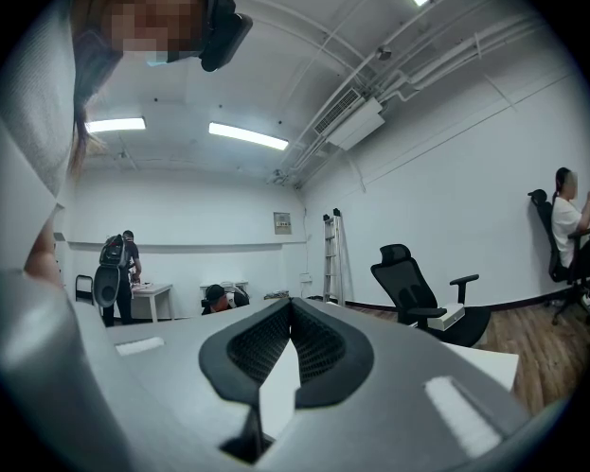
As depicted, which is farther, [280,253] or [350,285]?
[280,253]

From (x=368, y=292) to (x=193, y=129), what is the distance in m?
3.844

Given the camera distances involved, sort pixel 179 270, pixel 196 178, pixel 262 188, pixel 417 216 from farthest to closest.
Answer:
1. pixel 262 188
2. pixel 196 178
3. pixel 179 270
4. pixel 417 216

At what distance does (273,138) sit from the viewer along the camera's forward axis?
5.658 feet

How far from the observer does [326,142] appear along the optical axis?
2229 millimetres

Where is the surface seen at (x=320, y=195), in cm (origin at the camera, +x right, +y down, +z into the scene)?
(55.6, -88.2, 300.8)

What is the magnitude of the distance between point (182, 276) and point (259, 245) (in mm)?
1542

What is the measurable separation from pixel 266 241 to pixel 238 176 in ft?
5.111

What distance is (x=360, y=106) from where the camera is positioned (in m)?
1.351

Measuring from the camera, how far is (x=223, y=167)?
2.570 meters

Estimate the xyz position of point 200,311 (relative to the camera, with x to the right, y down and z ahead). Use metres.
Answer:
(-1.619, 1.325, 2.057)

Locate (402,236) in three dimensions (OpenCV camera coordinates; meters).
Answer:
(1.425, 0.013, 1.644)

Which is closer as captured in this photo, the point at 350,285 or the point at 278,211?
the point at 350,285

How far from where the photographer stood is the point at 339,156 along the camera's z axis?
2.500 metres

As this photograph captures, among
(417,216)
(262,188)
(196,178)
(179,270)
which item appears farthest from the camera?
(262,188)

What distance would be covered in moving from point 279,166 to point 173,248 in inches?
97.89

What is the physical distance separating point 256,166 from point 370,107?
2.330 metres

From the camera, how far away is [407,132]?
139.6cm

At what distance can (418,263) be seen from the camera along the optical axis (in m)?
1.469

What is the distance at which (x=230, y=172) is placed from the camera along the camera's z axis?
2.742m

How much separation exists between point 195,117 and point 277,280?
3246mm

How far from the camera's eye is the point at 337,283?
7.462ft

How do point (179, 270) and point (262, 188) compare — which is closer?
point (179, 270)
